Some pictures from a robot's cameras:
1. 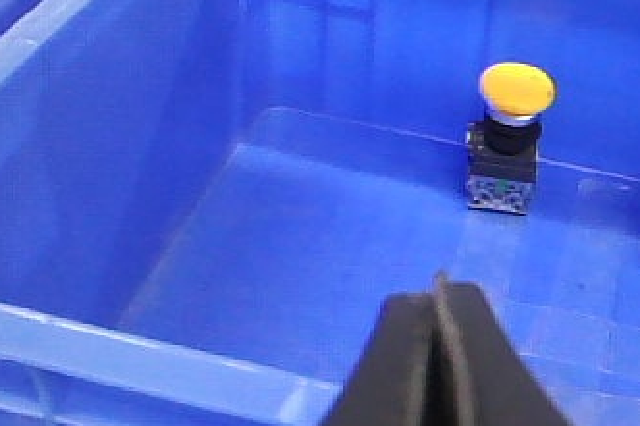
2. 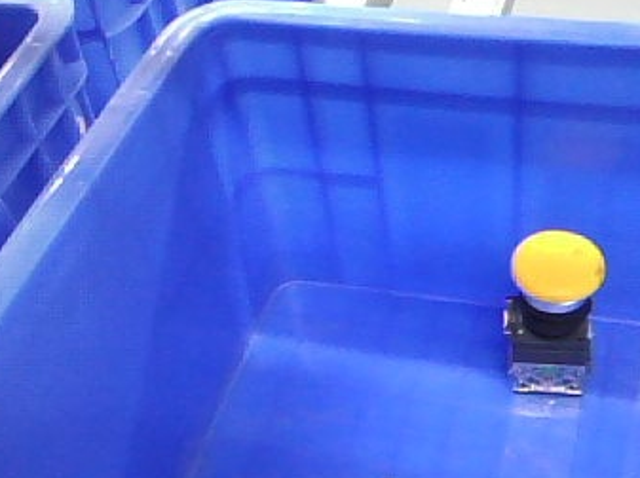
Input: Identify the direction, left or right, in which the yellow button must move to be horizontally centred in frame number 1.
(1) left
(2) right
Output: (1)
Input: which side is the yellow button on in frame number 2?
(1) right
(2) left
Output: (1)
